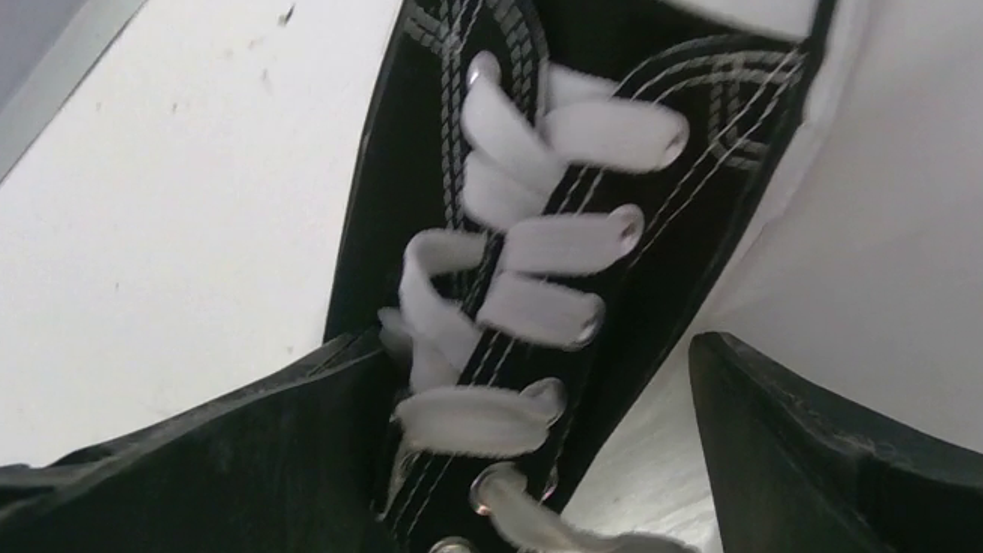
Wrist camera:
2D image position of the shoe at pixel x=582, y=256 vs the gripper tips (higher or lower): higher
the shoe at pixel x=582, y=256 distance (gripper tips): 4 centimeters
